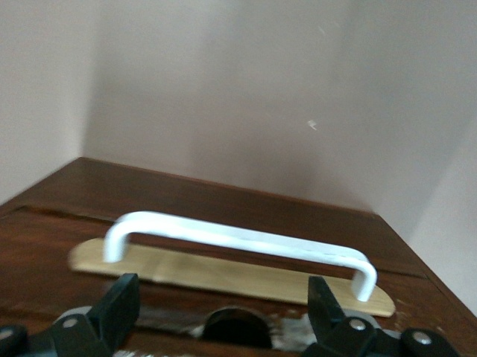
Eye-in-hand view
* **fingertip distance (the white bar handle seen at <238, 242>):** 0.03 m
